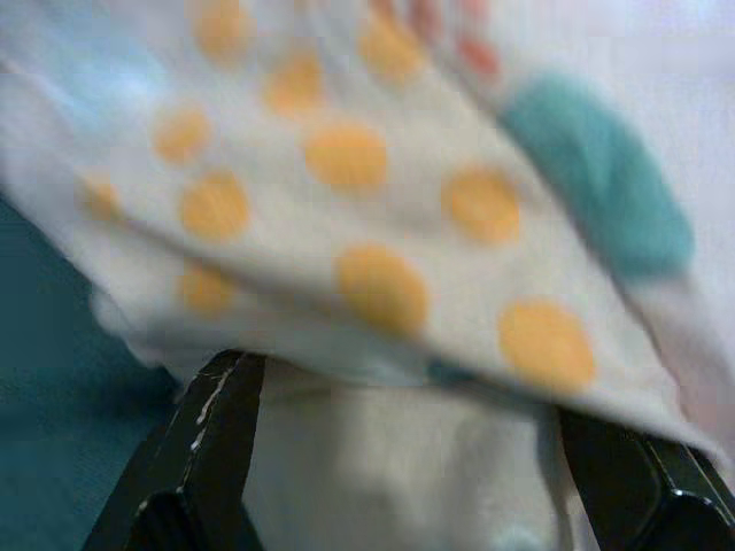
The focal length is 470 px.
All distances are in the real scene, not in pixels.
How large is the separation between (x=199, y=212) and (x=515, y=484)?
0.080 metres

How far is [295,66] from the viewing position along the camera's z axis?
8.8cm

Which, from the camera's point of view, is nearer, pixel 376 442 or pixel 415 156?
pixel 415 156

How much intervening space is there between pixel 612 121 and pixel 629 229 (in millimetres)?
17

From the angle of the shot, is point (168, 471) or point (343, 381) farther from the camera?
point (343, 381)

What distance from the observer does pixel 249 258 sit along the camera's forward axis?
0.078 m

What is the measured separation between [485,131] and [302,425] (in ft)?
0.237

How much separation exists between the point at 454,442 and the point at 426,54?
7.8 centimetres

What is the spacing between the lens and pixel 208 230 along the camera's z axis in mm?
82

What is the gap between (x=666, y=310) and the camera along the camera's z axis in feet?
0.260

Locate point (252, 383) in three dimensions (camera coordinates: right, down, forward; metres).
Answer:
(-0.021, 0.020, 0.083)

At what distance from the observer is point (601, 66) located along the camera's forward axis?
7.5cm

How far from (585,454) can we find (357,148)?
2.82 inches

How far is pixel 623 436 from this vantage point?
77mm

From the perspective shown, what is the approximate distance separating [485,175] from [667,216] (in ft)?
0.094

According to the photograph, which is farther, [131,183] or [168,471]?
[131,183]

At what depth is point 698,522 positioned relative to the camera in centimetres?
6.3

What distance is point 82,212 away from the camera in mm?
91

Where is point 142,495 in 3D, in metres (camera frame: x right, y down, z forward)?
(-0.030, 0.030, 0.061)

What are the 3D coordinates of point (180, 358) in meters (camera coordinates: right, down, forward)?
(-0.038, 0.017, 0.093)

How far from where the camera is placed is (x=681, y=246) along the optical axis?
0.071 metres
